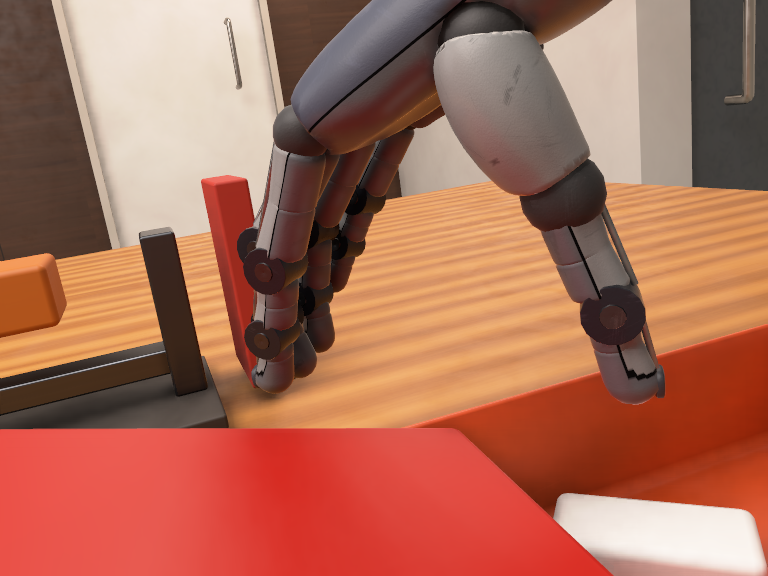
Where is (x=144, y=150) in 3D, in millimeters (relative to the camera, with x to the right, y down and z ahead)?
(-936, -538, 2497)

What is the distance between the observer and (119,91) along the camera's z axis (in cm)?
242.7

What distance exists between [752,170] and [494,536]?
1.957 meters

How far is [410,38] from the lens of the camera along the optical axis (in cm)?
16.2

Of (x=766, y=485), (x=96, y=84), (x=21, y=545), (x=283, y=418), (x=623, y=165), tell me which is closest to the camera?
(x=21, y=545)

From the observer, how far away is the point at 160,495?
15.4 centimetres

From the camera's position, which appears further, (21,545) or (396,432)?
(396,432)

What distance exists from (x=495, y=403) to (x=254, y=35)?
8.603 feet

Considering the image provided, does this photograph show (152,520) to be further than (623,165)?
No

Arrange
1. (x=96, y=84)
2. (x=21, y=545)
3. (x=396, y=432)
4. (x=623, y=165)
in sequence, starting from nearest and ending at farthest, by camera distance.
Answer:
1. (x=21, y=545)
2. (x=396, y=432)
3. (x=623, y=165)
4. (x=96, y=84)

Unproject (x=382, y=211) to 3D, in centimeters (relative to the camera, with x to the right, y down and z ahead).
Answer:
(-0.3, -14.0, 116.7)

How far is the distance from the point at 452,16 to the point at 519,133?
1.35 inches

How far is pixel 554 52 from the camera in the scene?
1.822m

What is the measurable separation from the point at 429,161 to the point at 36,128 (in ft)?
5.166

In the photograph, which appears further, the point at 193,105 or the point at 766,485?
the point at 193,105

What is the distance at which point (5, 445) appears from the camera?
16.8 cm

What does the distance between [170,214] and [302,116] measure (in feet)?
8.373

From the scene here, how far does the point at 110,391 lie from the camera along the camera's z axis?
1.387 feet

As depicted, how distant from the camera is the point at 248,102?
102.54 inches

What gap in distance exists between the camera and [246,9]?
2.535m

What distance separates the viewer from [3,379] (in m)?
0.377

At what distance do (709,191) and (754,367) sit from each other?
0.735 m

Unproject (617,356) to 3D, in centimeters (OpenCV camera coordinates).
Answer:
(6.4, 1.9, 17.4)
